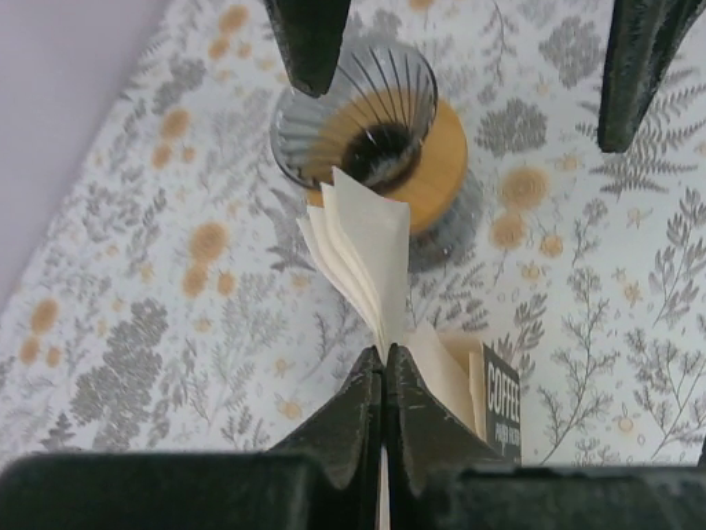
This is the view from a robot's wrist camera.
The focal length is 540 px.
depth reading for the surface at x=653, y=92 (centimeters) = 10.7
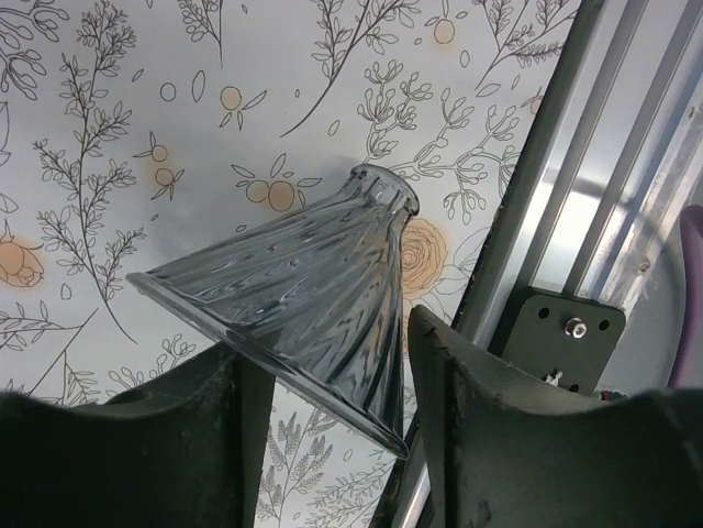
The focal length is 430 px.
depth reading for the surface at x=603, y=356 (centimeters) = 23.4
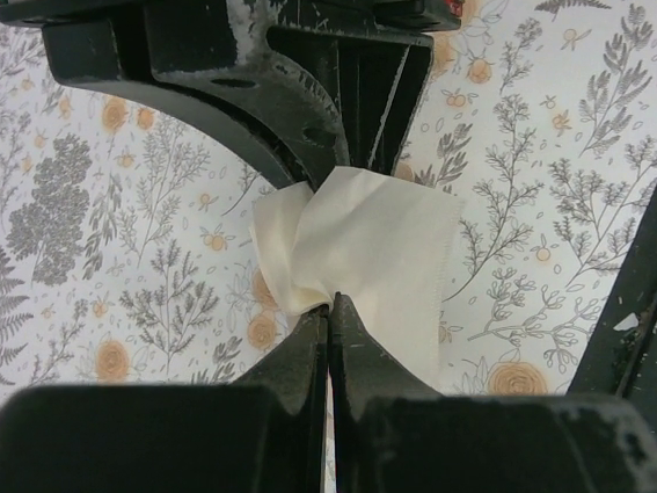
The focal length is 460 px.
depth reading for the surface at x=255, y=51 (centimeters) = 7.2
